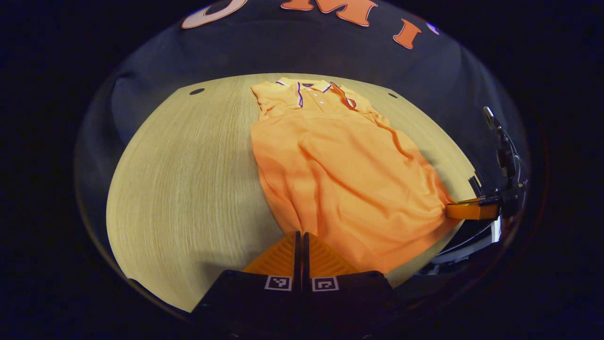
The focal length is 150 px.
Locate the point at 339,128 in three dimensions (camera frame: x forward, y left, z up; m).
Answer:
(0.268, -0.071, 0.096)

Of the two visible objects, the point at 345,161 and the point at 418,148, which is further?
the point at 418,148

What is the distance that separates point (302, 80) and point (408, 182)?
0.470 meters

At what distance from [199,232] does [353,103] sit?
0.436 meters

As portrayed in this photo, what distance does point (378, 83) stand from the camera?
63.1 centimetres

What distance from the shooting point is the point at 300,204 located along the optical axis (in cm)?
16.7

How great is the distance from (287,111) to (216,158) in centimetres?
17.2

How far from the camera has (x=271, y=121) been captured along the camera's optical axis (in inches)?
10.04

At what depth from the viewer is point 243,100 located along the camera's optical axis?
0.319 metres

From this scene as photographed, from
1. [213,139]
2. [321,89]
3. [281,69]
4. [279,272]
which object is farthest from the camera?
[281,69]

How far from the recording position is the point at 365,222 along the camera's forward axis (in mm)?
161

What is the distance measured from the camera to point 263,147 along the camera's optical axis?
8.51 inches

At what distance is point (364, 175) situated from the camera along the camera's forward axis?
0.206m

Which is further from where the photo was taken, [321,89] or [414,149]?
[321,89]

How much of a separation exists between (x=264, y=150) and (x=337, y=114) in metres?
0.200

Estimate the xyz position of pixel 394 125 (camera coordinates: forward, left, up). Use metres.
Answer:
(0.339, -0.252, 0.146)

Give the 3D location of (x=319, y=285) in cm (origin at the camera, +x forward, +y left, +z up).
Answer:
(5.9, -0.9, -6.8)

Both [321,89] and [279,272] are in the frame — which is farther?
[321,89]

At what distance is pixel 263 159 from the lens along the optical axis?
202 millimetres

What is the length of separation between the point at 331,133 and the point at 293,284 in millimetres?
250

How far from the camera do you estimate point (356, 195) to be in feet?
0.606

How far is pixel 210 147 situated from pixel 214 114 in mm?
126

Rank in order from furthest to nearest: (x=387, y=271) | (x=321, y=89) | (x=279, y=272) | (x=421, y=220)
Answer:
(x=321, y=89)
(x=421, y=220)
(x=387, y=271)
(x=279, y=272)
